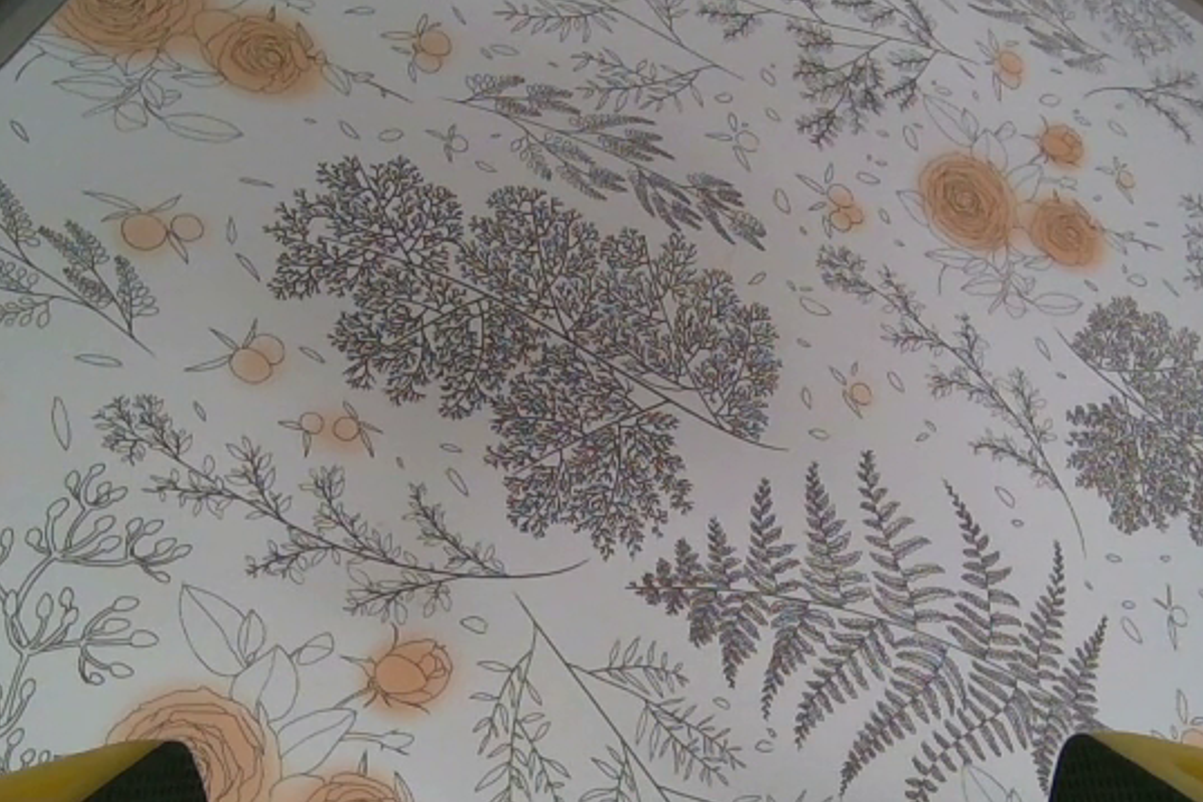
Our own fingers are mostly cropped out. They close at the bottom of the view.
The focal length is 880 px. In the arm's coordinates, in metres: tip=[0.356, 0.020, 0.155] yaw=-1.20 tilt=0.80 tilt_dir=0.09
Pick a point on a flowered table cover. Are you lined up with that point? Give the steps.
Flowered table cover: at (612, 399)
Where the gripper would land if lowered straight down: (471, 756)
Gap right in the picture ~ 0.037 m
Gap up in the picture ~ 0.100 m
Picture right, in the arm's axes = (cos(yaw), sin(yaw)) = (cos(-1.20), sin(-1.20)) = (0.362, -0.932)
Picture up, in the arm's axes = (-sin(yaw), cos(yaw)) = (0.932, 0.362)
Move = gap right * picture right + gap up * picture up = 0.037 * (0.362, -0.932) + 0.100 * (0.932, 0.362) = (0.107, 0.002) m
Goal = tip + move = (0.356, 0.020) + (0.107, 0.002) = (0.463, 0.022) m
Length of the move = sqrt(0.107**2 + 0.002**2) = 0.107 m
Lined up (within 0.02 m)? 0.107 >= 0.02, so no
